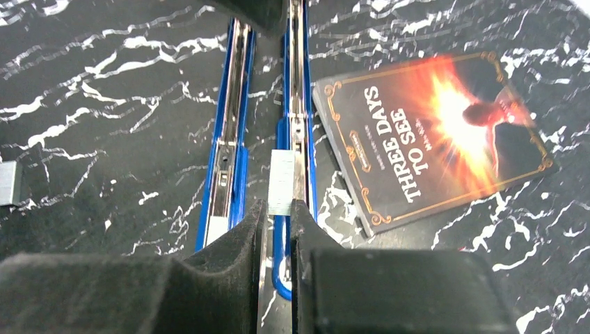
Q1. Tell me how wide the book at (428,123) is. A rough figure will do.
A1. About 145 mm.

